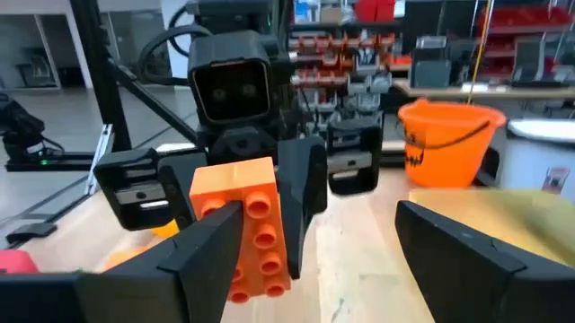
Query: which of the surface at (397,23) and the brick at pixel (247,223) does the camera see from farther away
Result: The surface at (397,23)
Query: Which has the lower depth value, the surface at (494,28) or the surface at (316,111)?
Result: The surface at (316,111)
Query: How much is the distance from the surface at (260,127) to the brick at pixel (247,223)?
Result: ~10 centimeters
